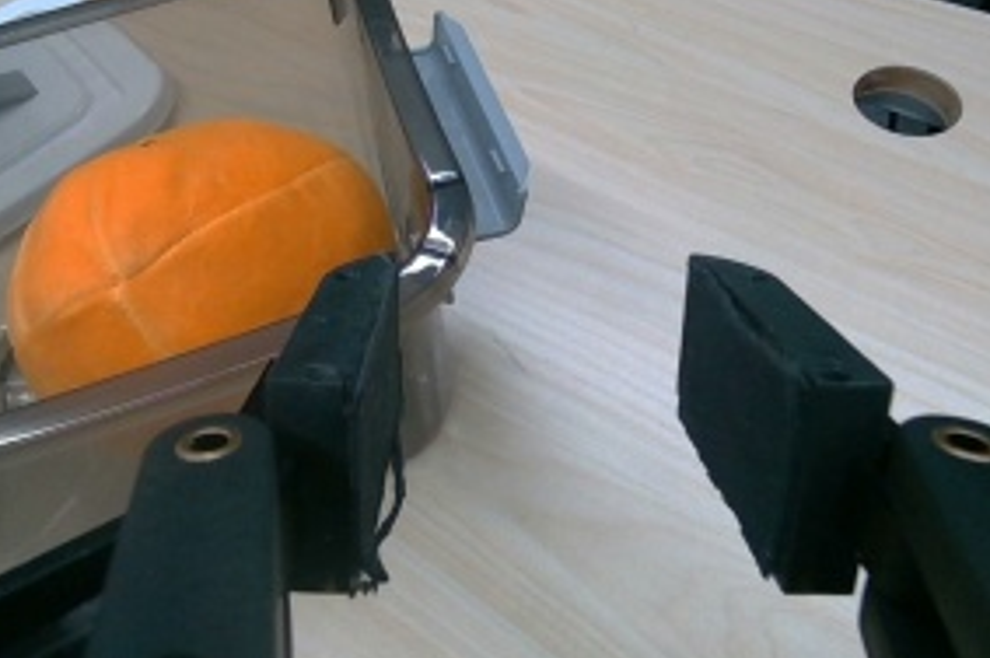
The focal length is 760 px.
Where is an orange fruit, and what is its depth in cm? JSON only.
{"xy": [187, 236], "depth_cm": 19.7}
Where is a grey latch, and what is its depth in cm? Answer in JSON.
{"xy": [467, 103], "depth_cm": 24.7}
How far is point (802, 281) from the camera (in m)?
0.320
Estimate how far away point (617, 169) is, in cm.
36.4
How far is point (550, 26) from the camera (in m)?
0.429
